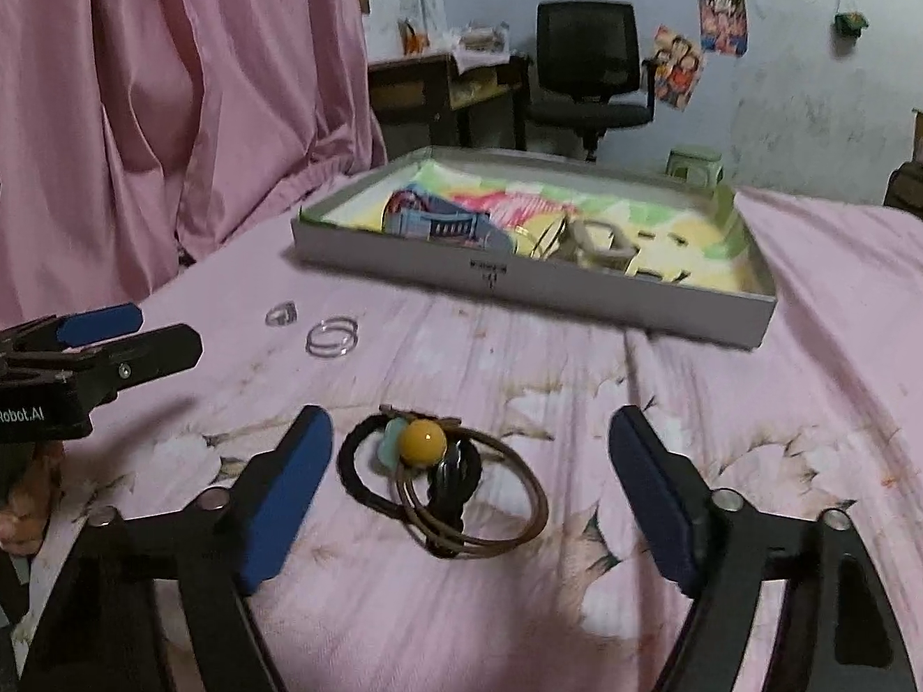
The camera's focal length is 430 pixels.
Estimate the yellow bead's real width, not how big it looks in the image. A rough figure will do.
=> approx. 2 centimetres
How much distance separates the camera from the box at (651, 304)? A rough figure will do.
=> approx. 23 centimetres
